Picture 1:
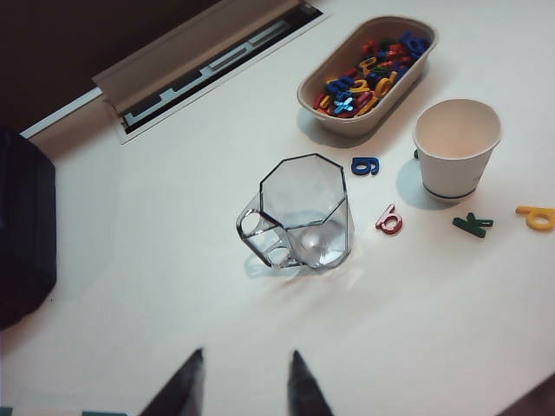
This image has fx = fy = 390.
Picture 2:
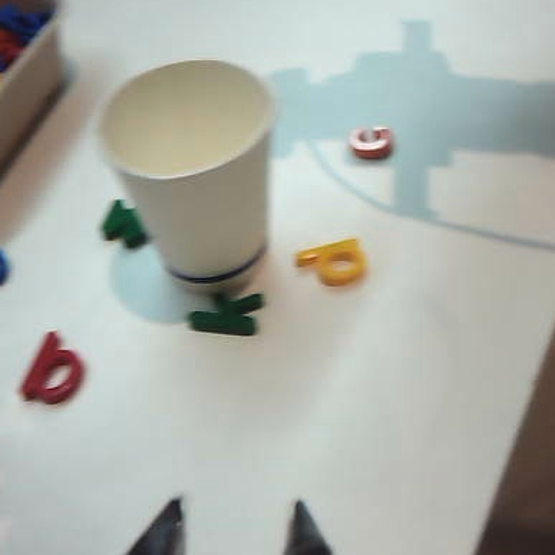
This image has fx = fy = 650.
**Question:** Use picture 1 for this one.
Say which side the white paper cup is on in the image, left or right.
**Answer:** right

